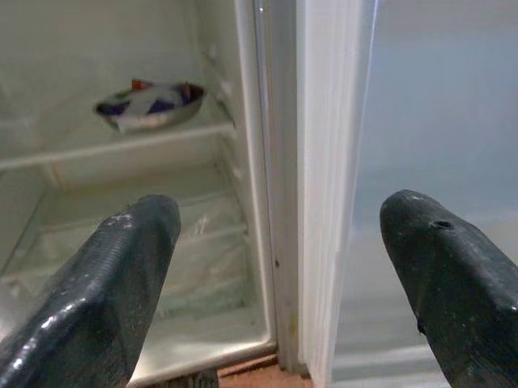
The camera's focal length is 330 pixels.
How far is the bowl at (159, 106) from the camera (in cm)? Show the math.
Actual size ≈ 14.4 cm
Opposite edges: (95, 106), (200, 106)
Apparent size = 200 − 95 = 105 px
Distance from the camera = focal length × actual size / apparent size = 330 × 14.4 / 105 = 45.3 cm
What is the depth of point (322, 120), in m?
0.254
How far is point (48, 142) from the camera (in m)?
0.430
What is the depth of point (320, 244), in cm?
33.1
